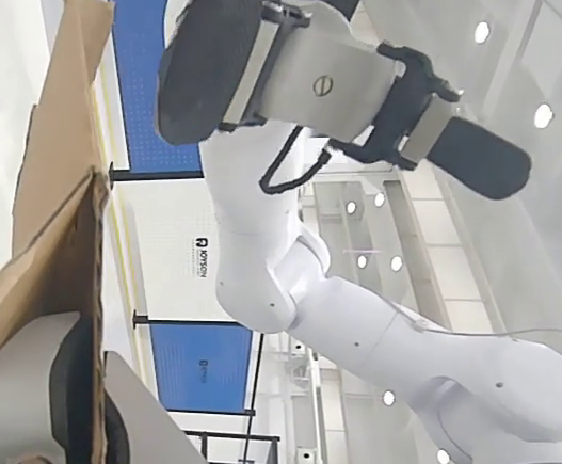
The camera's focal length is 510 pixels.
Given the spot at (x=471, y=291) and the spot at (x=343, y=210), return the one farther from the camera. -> spot at (x=343, y=210)
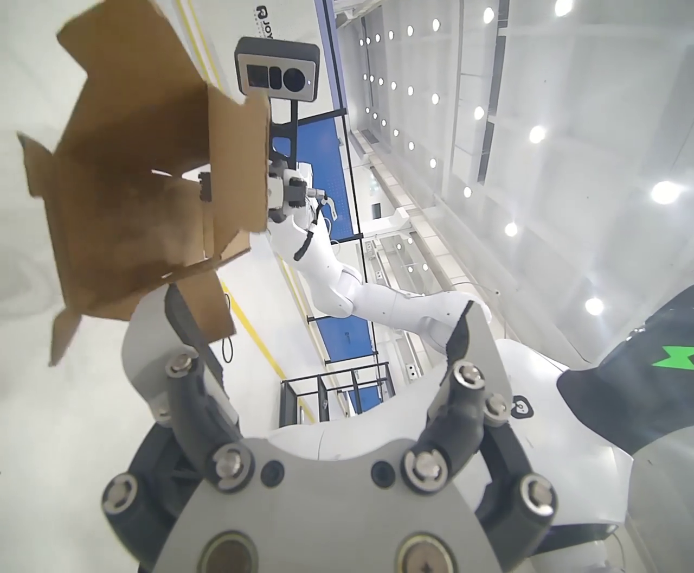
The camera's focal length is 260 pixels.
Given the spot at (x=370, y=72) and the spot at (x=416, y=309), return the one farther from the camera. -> spot at (x=370, y=72)
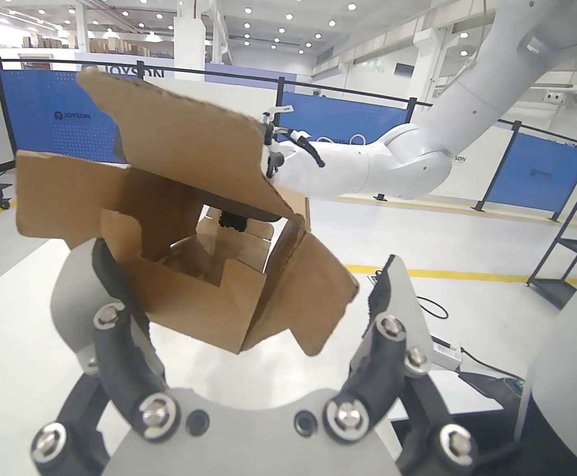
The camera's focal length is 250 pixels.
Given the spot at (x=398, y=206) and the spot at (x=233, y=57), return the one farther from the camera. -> spot at (x=233, y=57)
